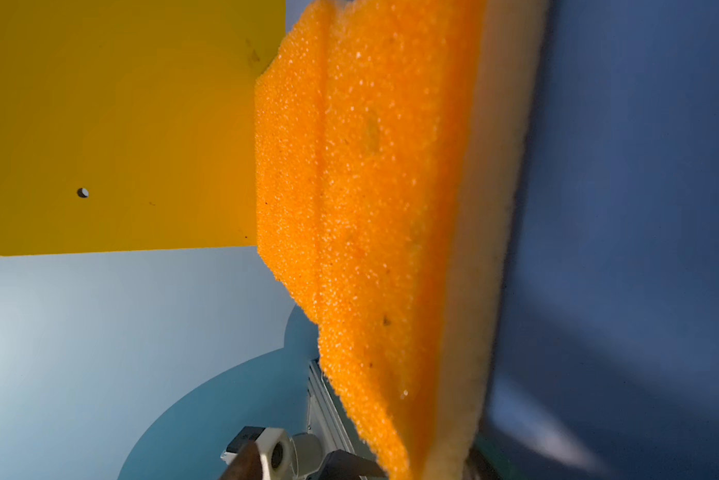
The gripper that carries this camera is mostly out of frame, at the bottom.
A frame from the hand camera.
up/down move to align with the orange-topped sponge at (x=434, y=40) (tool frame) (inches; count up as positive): 4
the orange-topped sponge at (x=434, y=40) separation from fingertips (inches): 4
